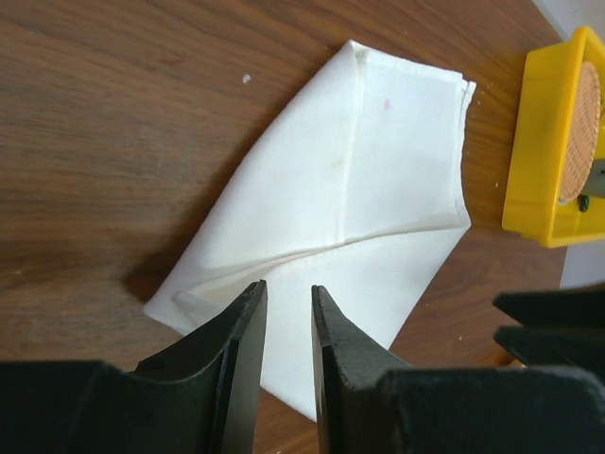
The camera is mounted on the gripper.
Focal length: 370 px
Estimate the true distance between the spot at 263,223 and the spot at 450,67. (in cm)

25.3cm

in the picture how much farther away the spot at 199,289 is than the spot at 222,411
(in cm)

11.7cm

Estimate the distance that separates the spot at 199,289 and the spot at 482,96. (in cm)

36.6cm

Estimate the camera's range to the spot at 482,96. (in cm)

39.7cm

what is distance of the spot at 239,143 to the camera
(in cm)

22.3cm

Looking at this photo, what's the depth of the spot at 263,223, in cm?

23.5cm

